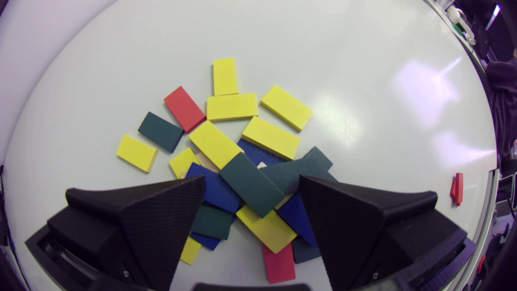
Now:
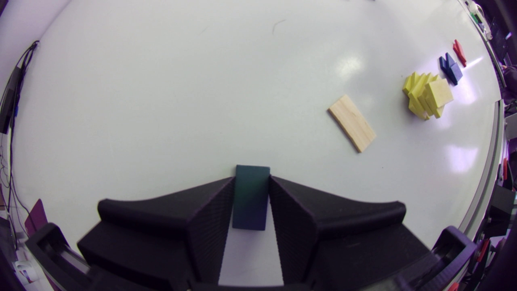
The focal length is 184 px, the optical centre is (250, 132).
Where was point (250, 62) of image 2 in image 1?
out of view
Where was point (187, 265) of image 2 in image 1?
on the gripper
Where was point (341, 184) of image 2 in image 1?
out of view
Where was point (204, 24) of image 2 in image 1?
out of view
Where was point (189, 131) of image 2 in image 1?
out of view
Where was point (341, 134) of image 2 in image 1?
out of view
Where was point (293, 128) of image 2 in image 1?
out of view
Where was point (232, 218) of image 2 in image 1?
out of view
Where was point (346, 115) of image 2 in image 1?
out of view
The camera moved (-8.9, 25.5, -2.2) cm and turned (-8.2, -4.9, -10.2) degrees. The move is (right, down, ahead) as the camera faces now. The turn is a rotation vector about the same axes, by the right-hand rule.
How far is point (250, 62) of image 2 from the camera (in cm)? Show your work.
Match in image 1: out of view, so can't triangulate
Depth ≈ 13.1 cm
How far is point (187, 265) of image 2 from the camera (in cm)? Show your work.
Match in image 1: it moves with the camera, so can't triangulate
Depth ≈ 4.6 cm
